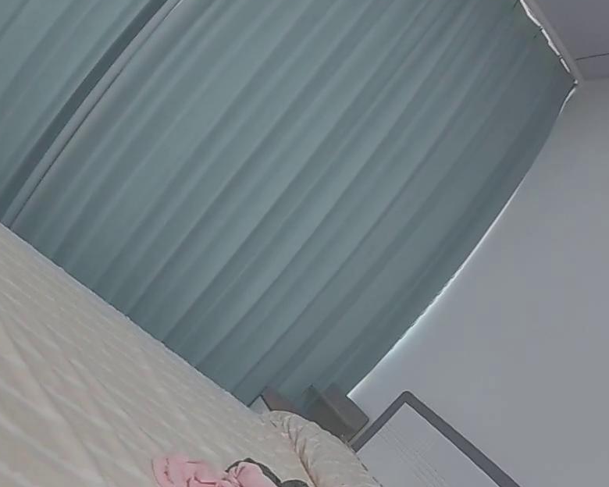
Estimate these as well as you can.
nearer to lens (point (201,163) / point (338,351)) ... point (201,163)
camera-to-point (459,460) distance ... 1.33 meters
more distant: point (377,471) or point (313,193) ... point (313,193)
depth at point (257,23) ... 1.63 meters
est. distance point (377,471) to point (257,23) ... 1.83 meters
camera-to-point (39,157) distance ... 1.35 meters
